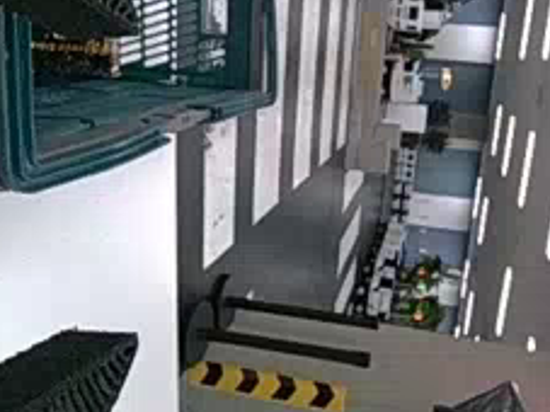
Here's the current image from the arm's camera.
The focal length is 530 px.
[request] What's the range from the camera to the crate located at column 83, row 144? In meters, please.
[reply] 0.23
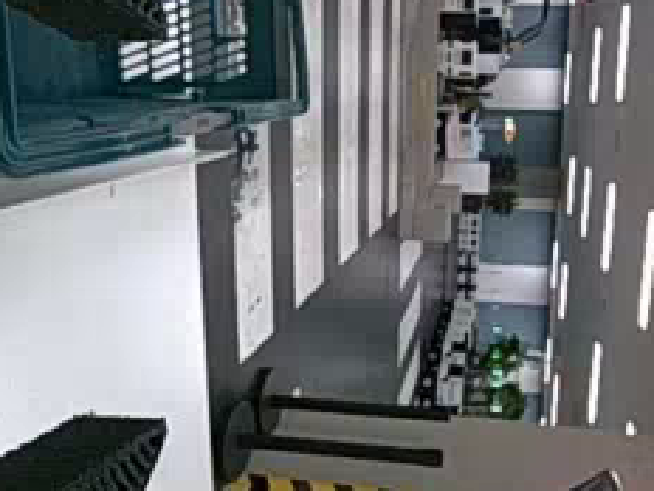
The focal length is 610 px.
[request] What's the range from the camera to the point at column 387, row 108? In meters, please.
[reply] 5.58
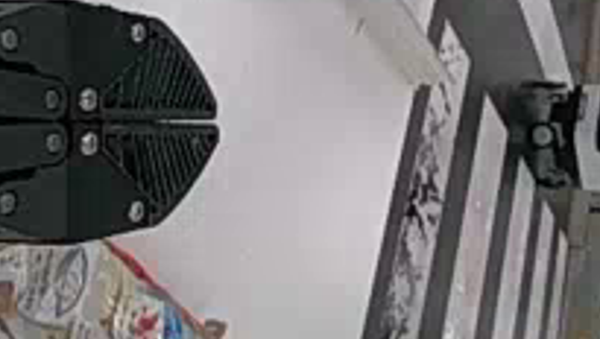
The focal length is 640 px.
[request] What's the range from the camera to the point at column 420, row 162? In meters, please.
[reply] 2.62
